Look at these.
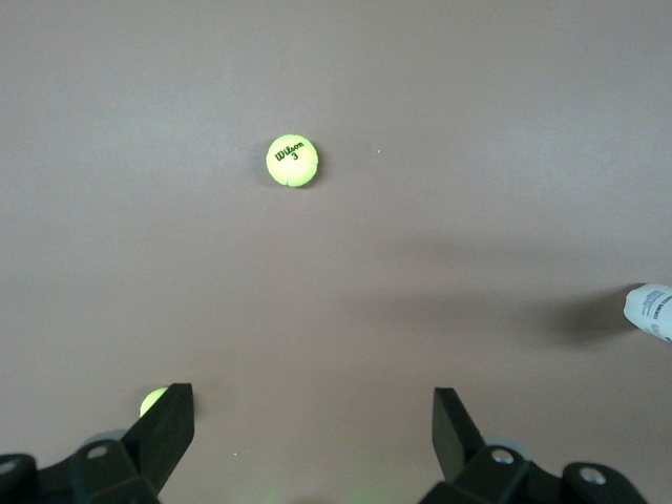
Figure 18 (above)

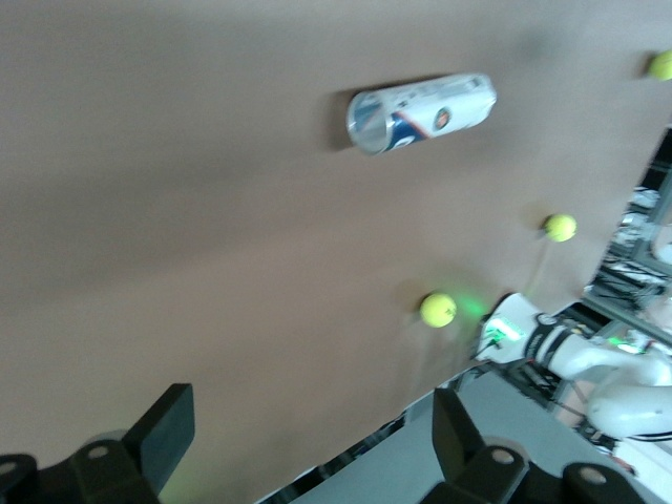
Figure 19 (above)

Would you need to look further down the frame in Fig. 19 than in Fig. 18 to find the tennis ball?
Yes.
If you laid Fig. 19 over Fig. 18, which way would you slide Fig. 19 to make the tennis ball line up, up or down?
Up.
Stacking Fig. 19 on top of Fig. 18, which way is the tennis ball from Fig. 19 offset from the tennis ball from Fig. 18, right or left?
Right.
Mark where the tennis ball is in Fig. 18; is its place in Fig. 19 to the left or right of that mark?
Right.
